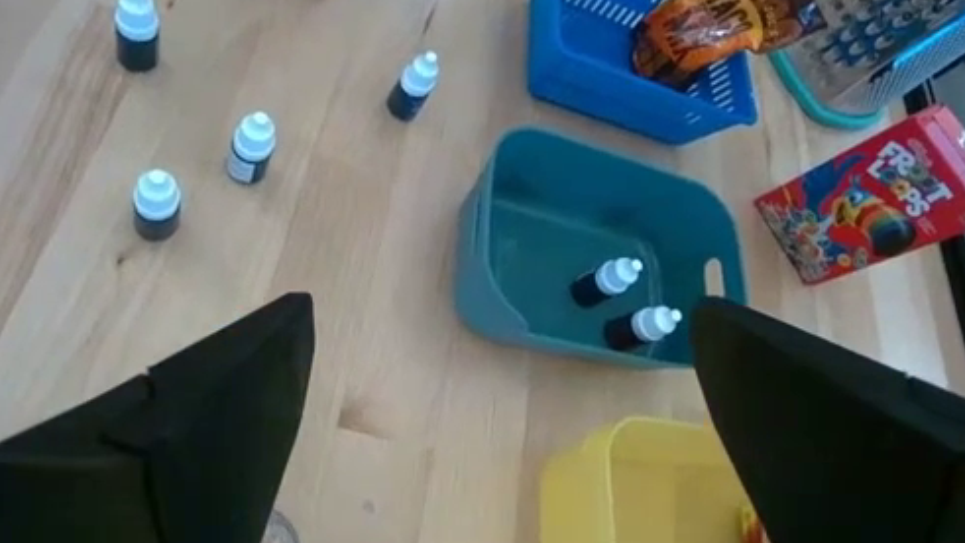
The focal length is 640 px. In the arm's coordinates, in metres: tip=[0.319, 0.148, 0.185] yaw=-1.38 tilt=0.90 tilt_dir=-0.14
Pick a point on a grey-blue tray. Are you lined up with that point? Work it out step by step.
Grey-blue tray: at (492, 290)
Going straight down, the gripper lands at: (300, 454)
Offset right in the image ≈ 0.068 m
Offset up in the image ≈ 0.066 m
Image right, in the arm's axes = (cos(yaw), sin(yaw)) = (cos(-1.38), sin(-1.38)) = (0.190, -0.982)
Image up, in the arm's axes = (-sin(yaw), cos(yaw)) = (0.982, 0.190)
Move = offset right × image right + offset up × image up = 0.068 × (0.190, -0.982) + 0.066 × (0.982, 0.190) = (0.078, -0.054) m
New position = tip + move = (0.319, 0.148) + (0.078, -0.054) = (0.397, 0.094) m
Length of the move = √(0.078² + (-0.054)²) = 0.095 m
Lined up (within 0.02 m)? 0.095 ≥ 0.02, so no
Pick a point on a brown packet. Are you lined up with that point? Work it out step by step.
Brown packet: at (718, 0)
Going straight down, the gripper lands at: (300, 454)
Offset right in the image ≈ 0.231 m
Offset up in the image ≈ 0.282 m
Image right, in the arm's axes = (cos(yaw), sin(yaw)) = (cos(-1.38), sin(-1.38)) = (0.190, -0.982)
Image up, in the arm's axes = (-sin(yaw), cos(yaw)) = (0.982, 0.190)
Move = offset right × image right + offset up × image up = 0.231 × (0.190, -0.982) + 0.282 × (0.982, 0.190) = (0.321, -0.173) m
New position = tip + move = (0.319, 0.148) + (0.321, -0.173) = (0.640, -0.025) m
Length of the move = √(0.321² + (-0.173)²) = 0.365 m
Lined up (within 0.02 m)? 0.365 ≥ 0.02, so no
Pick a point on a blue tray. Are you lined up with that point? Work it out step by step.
Blue tray: at (580, 0)
Going straight down, the gripper lands at: (300, 454)
Offset right in the image ≈ 0.167 m
Offset up in the image ≈ 0.315 m
Image right, in the arm's axes = (cos(yaw), sin(yaw)) = (cos(-1.38), sin(-1.38)) = (0.190, -0.982)
Image up, in the arm's axes = (-sin(yaw), cos(yaw)) = (0.982, 0.190)
Move = offset right × image right + offset up × image up = 0.167 × (0.190, -0.982) + 0.315 × (0.982, 0.190) = (0.341, -0.104) m
New position = tip + move = (0.319, 0.148) + (0.341, -0.104) = (0.660, 0.044) m
Length of the move = √(0.341² + (-0.104)²) = 0.357 m
Lined up (within 0.02 m)? 0.357 ≥ 0.02, so no
